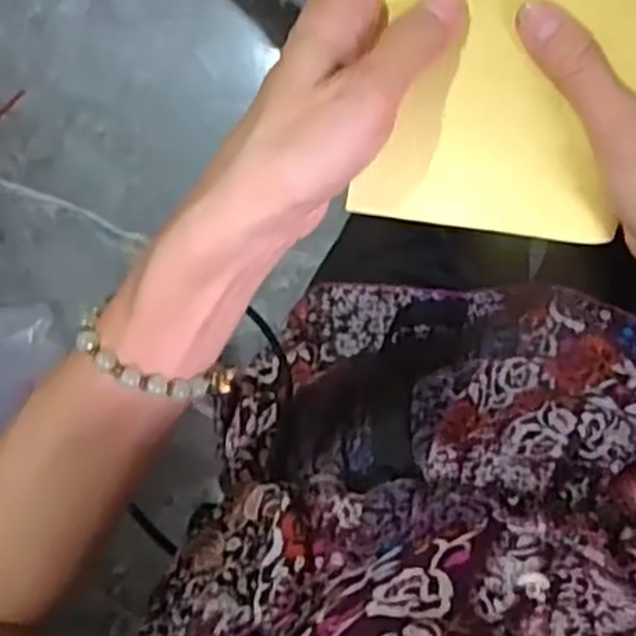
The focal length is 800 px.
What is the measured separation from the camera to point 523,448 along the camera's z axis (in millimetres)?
480

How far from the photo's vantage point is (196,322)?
1.014 ft

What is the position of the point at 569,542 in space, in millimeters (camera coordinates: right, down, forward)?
(112, 96, 364)

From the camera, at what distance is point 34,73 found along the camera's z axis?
121.6 cm

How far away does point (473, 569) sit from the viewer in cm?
33.6

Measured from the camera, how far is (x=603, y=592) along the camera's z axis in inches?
13.56

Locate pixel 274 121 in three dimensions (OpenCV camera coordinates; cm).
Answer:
(-1.4, -6.7, 26.4)

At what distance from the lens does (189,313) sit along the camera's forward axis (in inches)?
12.00

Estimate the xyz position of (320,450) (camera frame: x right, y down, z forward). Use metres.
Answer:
(0.004, 0.076, 0.508)

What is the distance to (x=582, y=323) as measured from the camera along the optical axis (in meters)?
0.580

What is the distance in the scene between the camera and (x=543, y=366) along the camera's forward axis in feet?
1.803

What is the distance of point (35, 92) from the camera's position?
1223 mm
